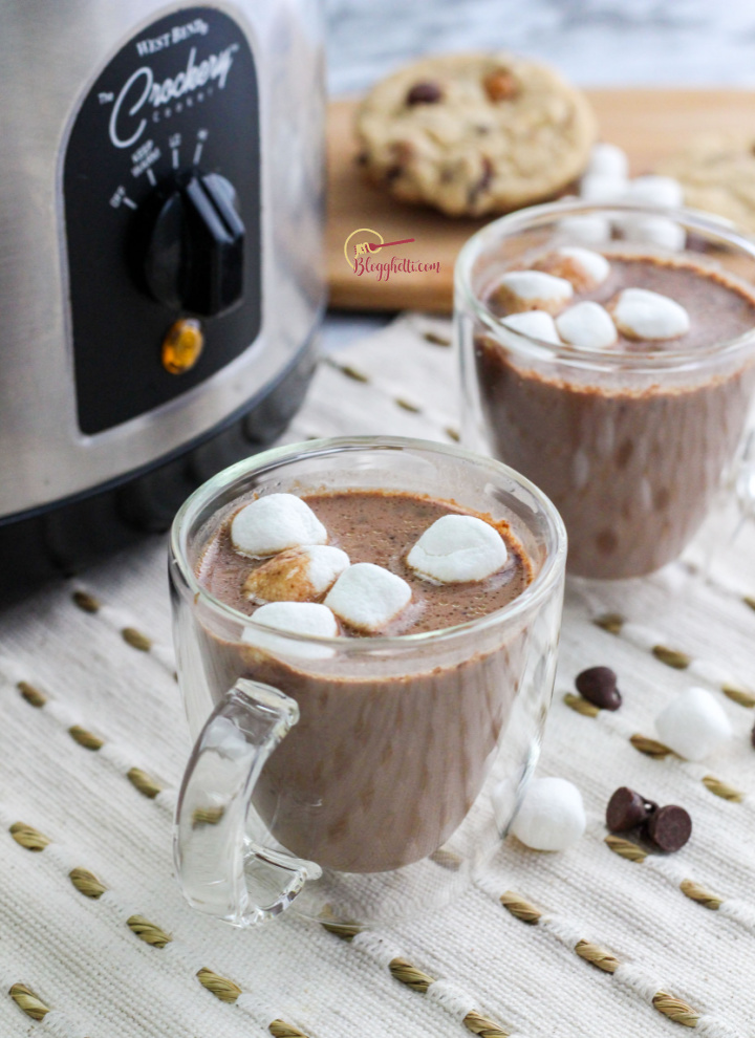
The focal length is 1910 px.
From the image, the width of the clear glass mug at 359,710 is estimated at 79 millimeters.
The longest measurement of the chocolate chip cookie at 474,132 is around 81 millimeters.
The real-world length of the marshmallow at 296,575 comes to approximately 22 millimeters.
